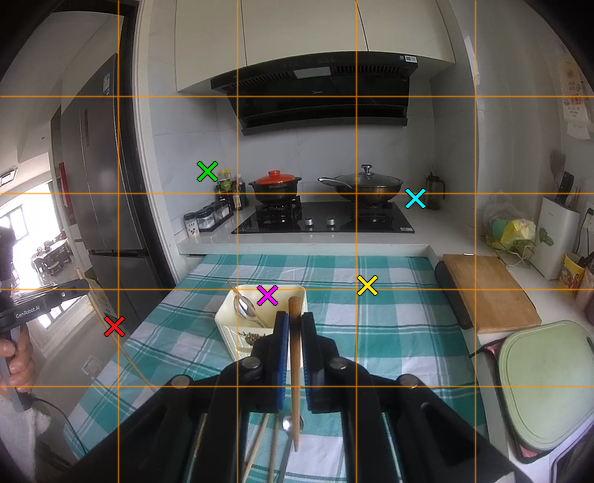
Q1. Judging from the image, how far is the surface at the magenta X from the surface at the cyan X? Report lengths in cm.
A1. about 109.5 centimeters

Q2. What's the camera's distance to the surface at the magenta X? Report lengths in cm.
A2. about 48.6 centimeters

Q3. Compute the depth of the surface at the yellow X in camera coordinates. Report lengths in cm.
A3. about 63.7 centimeters

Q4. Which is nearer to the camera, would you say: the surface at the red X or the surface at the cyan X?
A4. the surface at the cyan X

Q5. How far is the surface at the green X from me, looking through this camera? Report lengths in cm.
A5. about 115.6 centimeters

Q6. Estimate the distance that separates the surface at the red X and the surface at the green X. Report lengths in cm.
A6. about 171.8 centimeters

